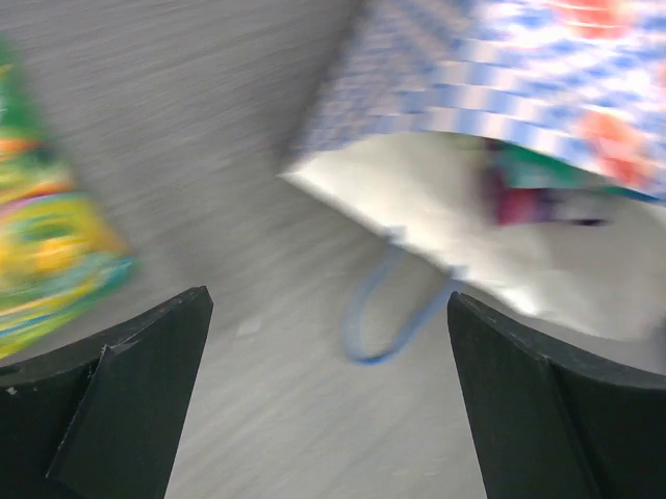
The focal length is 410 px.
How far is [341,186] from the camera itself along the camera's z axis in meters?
0.336

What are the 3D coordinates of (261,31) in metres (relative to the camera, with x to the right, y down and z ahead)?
(-0.056, -0.173, 0.319)

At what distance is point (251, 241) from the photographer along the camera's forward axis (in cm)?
30.5

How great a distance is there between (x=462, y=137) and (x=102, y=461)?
394 millimetres

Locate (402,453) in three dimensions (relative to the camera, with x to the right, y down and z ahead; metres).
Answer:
(0.059, 0.173, 0.347)

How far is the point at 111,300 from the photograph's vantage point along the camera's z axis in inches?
10.37

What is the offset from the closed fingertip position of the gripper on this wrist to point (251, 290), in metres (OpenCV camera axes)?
(-0.058, 0.012, 0.153)

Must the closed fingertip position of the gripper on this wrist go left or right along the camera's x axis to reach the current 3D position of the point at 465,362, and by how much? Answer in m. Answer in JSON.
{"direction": "right", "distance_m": 0.044}

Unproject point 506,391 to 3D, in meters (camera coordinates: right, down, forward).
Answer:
(0.042, 0.034, 0.099)

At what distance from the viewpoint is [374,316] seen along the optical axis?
344 mm

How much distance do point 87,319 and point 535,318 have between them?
0.406 m

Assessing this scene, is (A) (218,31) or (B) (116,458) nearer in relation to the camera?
(B) (116,458)

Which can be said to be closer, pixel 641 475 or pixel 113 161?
pixel 641 475

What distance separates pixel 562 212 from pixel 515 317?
11.5 centimetres

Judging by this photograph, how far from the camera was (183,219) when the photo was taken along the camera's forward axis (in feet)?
0.936

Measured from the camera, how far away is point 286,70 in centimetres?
32.6

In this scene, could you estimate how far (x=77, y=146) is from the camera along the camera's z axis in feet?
0.856

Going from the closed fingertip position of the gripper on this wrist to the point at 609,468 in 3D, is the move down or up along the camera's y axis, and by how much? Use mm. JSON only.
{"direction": "down", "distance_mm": 19}

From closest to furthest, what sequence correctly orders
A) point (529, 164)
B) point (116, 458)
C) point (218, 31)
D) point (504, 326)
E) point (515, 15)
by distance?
point (116, 458) < point (504, 326) < point (515, 15) < point (218, 31) < point (529, 164)

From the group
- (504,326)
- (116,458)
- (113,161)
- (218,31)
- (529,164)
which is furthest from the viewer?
(529,164)

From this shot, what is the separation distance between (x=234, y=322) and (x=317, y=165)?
0.138 metres

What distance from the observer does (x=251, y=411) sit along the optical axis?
29.6cm

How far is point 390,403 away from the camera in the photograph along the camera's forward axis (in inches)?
13.59

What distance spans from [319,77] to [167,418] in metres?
0.297

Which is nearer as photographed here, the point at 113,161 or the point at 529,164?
the point at 113,161

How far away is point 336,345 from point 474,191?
0.670ft

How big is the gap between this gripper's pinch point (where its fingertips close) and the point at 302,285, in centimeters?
17.1
